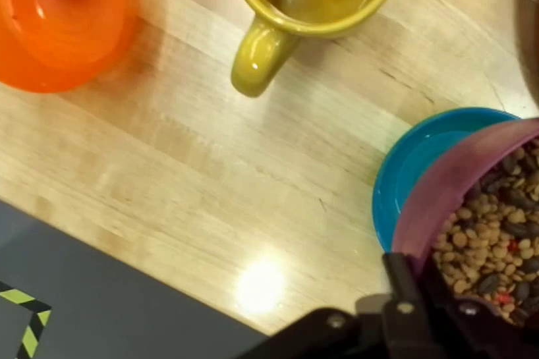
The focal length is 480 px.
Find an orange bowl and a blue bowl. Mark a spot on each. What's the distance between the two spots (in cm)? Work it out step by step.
Orange bowl: pixel (43, 43), depth ~ 33.6 cm
Blue bowl: pixel (444, 128), depth ~ 32.7 cm
Gap in the image plane ~ 28.4 cm
Depth gap = 33.6 - 32.7 = 0.9 cm
Distance = sqrt(gap in the image plane**2 + depth gap**2) = sqrt(28.4**2 + 0.9**2) = 28.4 cm
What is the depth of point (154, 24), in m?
0.333
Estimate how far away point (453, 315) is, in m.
0.125
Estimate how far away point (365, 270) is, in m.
0.381
